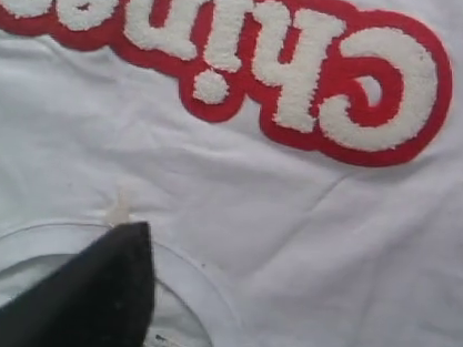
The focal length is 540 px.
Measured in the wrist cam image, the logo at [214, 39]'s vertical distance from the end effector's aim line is 0.4 cm up.
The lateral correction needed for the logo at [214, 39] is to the left.
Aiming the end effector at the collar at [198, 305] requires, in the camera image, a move down.
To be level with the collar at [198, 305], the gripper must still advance 16.3 cm.
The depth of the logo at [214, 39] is 30.6 cm.
